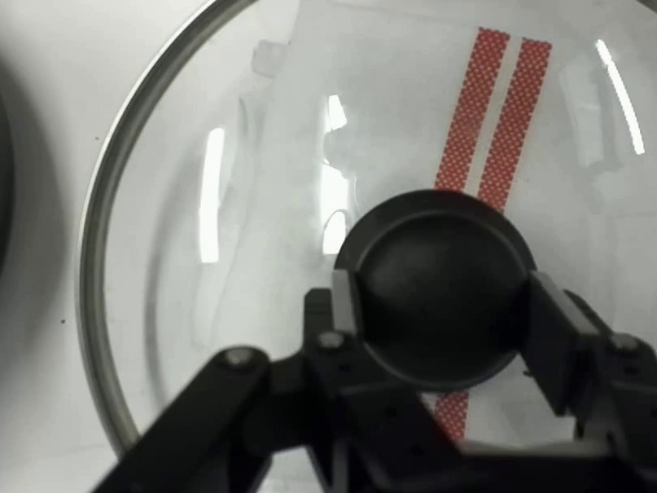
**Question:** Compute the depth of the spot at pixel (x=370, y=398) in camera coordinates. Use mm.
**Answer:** 100

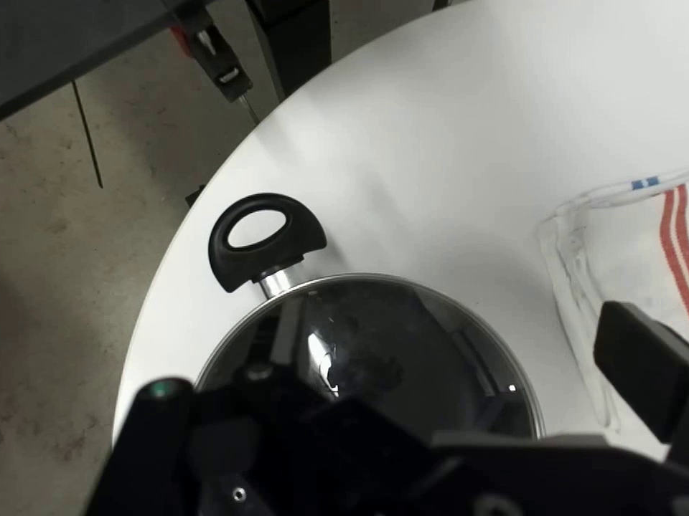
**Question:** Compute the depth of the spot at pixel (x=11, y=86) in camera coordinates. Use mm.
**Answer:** 322

